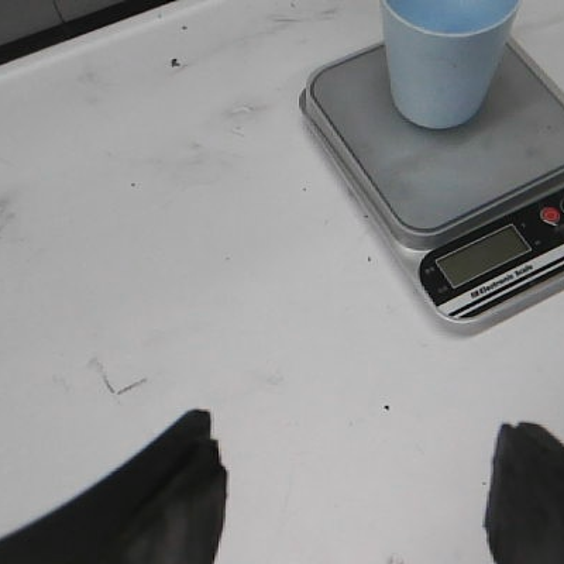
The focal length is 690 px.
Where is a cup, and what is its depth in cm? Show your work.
Pixel: (444, 45)
Edges: (388, 64), (498, 64)
Apparent size = 498 - 388 = 110 px
Actual size ≈ 6.1 cm
Distance from the camera = focal length · actual size / apparent size = 690 · 6.1 / 110 = 38.3 cm
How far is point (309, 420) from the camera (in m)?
0.379
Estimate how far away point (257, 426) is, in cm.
37.8
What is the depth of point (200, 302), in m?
0.413
